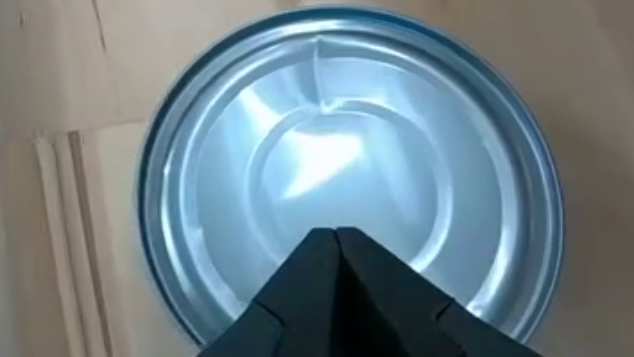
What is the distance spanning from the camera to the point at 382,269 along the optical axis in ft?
0.284

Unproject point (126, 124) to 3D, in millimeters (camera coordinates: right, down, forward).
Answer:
(-49, -14, 146)

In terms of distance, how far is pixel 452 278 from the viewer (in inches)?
4.42

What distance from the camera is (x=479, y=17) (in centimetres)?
17.1

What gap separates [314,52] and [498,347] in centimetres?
7.2

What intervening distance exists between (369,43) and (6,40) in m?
0.100

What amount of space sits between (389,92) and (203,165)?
0.041 metres

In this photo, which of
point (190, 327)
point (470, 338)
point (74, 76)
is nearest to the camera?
point (470, 338)

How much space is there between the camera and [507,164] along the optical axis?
0.374 ft

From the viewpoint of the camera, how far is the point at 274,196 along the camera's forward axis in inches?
4.53

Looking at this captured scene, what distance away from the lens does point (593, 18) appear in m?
0.175

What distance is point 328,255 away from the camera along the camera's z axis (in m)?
0.092

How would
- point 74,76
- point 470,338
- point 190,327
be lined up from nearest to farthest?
point 470,338 < point 190,327 < point 74,76

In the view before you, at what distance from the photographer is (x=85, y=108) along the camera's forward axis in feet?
0.480

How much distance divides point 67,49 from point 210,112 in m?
0.062

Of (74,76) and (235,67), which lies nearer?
(235,67)

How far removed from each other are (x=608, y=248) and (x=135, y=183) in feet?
0.385

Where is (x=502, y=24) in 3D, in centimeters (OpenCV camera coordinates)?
(5.4, -4.5, 17.1)

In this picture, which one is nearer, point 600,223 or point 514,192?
point 514,192

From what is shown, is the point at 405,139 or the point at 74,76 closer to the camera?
the point at 405,139

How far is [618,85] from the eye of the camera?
168 mm

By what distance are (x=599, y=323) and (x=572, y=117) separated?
0.181ft

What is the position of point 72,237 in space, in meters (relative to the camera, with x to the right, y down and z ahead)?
(-0.058, 0.014, 0.135)
